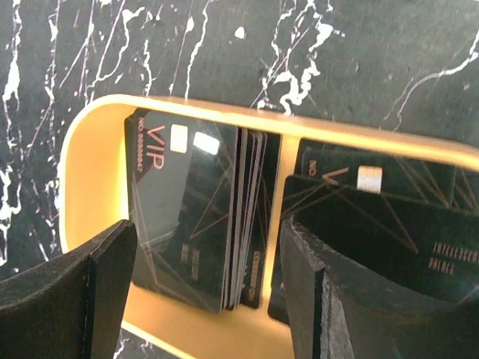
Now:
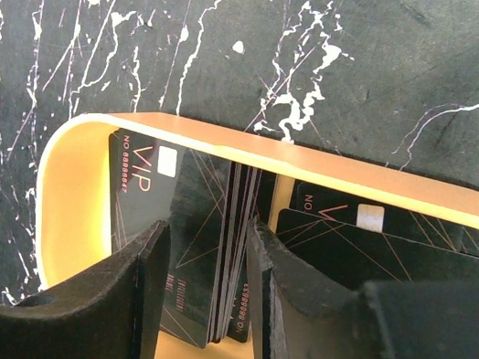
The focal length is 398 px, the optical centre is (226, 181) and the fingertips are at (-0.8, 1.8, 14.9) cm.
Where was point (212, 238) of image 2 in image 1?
[223, 207]
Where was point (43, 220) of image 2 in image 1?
[65, 205]
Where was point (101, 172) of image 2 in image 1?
[117, 156]
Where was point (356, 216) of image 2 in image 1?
[356, 179]
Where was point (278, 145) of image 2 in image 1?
[280, 116]
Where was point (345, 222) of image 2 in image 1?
[347, 184]
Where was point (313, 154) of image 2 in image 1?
[312, 121]
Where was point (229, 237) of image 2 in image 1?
[239, 204]
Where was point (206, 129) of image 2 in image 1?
[213, 104]
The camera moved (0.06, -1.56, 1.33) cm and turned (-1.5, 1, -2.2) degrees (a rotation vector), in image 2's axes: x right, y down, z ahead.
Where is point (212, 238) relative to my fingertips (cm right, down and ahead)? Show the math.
Same point in image 1: (223, 207)
Lens distortion: small
With the camera's turn undone = (223, 207) rotated by (1.5, -1, 2.2) degrees = (215, 196)
Shift in y = 196 − 238 = -42 px
Pixels from centre = 196 − 181 = 15 px
Depth = (focal length × move down − pixels from centre × move ahead) ÷ shift = (398 × (-1.56) − 15 × 1.33) ÷ (-42) = (-620.88 − 19.95) ÷ (-42) = -640.83 ÷ (-42) = 15.3 cm
Right of the camera = (x − centre x) × depth ÷ focal length = (212 − 226) × 15.3 ÷ 398 = -0.5 cm
Down from the camera = (y − centre y) × depth ÷ focal length = (238 − 181) × 15.3 ÷ 398 = 2.2 cm
Offset = (right, down, depth) − fingertips = (-0.5, 2.2, 15.3) − (-0.8, 1.8, 14.9) = (0.3, 0.4, 0.4) cm
Would closing now pinch that exact spot? yes
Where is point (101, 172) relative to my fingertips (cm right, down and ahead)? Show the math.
Same point in image 1: (117, 156)
Lens distortion: small
With the camera's turn undone = (117, 156) rotated by (1.5, -1, 2.2) degrees = (111, 141)
Shift in y = 141 − 172 = -31 px
Pixels from centre = 141 − 181 = -40 px
Depth = (focal length × move down − pixels from centre × move ahead) ÷ shift = (398 × (-1.56) − (-40) × 1.33) ÷ (-31) = (-620.88 − (-53.2)) ÷ (-31) = -567.68 ÷ (-31) = 18.3 cm
Right of the camera = (x − centre x) × depth ÷ focal length = (101 − 226) × 18.3 ÷ 398 = -5.7 cm
Down from the camera = (y − centre y) × depth ÷ focal length = (172 − 181) × 18.3 ÷ 398 = -0.4 cm
Offset = (right, down, depth) − fingertips = (-5.7, -0.4, 18.3) − (-0.8, 1.8, 14.9) = (-4.9, -2.2, 3.4) cm
Would closing now pinch that exact spot? no
